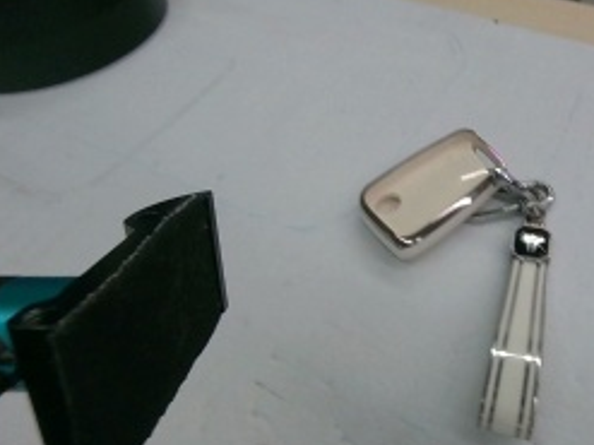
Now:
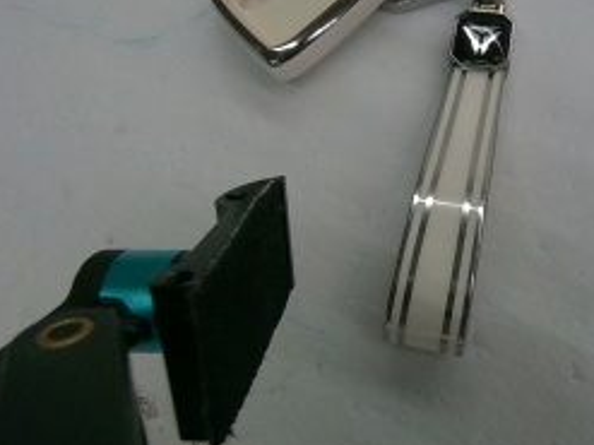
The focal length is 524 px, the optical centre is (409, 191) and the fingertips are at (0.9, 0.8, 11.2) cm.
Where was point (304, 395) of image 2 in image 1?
out of view
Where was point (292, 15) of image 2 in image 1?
[412, 219]
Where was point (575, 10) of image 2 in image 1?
[589, 231]
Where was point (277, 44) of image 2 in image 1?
[404, 235]
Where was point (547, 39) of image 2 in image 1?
[572, 247]
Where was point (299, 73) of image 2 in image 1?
[413, 255]
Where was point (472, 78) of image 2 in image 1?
[526, 266]
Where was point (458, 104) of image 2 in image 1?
[518, 281]
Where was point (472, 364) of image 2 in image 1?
out of view
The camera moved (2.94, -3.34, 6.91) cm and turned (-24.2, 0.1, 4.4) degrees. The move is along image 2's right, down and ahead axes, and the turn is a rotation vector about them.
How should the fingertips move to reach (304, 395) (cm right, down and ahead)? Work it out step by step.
Match in image 1: out of view, so can't triangulate
Depth by eye ≈ 12.3 cm
Right of the camera = (x − centre x) × depth ÷ focal length = (304 − 409) × 12.3 ÷ 524 = -2.5 cm
Down from the camera = (y − centre y) × depth ÷ focal length = (395 − 191) × 12.3 ÷ 524 = 4.8 cm
Offset = (right, down, depth) − fingertips = (-2.5, 4.8, 12.3) − (0.9, 0.8, 11.2) = (-3.4, 4.0, 1.1) cm
Between the fingers? no
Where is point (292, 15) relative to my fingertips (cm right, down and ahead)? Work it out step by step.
Match in image 1: (412, 219)
Lens distortion: small
Without the rotation = (412, 219) rotated by (24.2, -0.1, -4.4) degrees = (405, -12)
Shift in x = 405 − 292 = 113 px
Pixels from centre = 405 − 409 = -4 px
Depth = (focal length × move right − pixels from centre × move ahead) ÷ shift = (524 × 2.94 − (-4) × 6.91) ÷ 113 = (1540.56 − (-27.64)) ÷ 113 = 1568.2 ÷ 113 = 13.9 cm
Right of the camera = (x − centre x) × depth ÷ focal length = (292 − 409) × 13.9 ÷ 524 = -3.1 cm
Down from the camera = (y − centre y) × depth ÷ focal length = (15 − 191) × 13.9 ÷ 524 = -4.7 cm
Offset = (right, down, depth) − fingertips = (-3.1, -4.7, 13.9) − (0.9, 0.8, 11.2) = (-4.0, -5.5, 2.7) cm
Between the fingers? no
